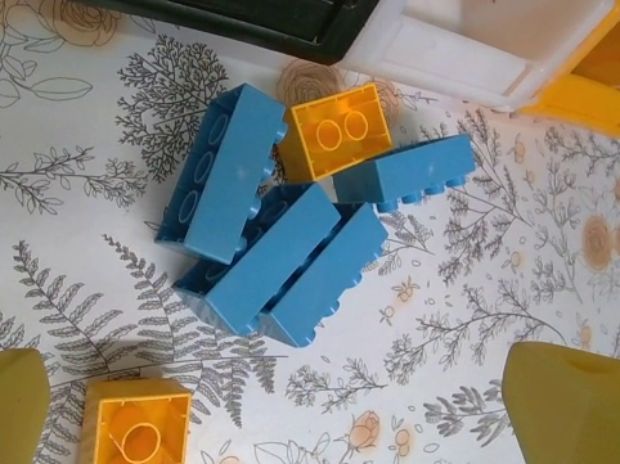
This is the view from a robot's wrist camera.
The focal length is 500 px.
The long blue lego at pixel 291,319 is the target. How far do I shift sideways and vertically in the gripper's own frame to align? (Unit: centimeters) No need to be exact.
Right 1 centimeter, down 5 centimeters

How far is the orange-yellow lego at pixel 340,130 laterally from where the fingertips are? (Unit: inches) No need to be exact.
Right 1 inch

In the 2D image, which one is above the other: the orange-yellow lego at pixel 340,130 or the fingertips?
The orange-yellow lego at pixel 340,130

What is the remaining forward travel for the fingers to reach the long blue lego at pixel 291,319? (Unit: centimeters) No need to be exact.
8 centimeters

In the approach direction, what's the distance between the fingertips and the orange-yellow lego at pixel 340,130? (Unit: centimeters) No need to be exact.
14 centimeters

